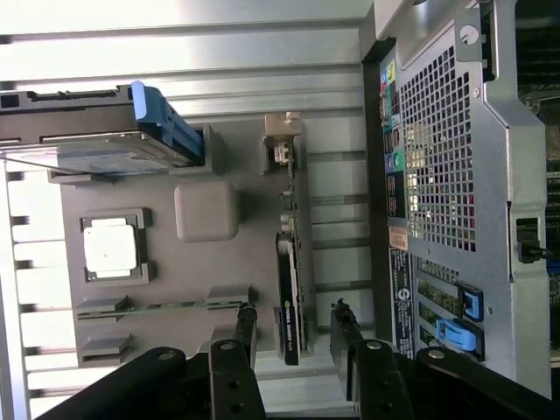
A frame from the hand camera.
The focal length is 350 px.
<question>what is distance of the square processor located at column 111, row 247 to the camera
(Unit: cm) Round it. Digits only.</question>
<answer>29</answer>
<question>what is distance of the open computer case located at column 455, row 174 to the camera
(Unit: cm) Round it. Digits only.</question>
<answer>19</answer>
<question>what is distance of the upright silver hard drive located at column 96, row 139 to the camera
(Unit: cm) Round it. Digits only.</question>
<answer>16</answer>
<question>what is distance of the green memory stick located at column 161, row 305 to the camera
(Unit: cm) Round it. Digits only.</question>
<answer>30</answer>
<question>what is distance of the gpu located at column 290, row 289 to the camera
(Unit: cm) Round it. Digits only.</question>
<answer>23</answer>
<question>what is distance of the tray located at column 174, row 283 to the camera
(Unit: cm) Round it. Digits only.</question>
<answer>31</answer>
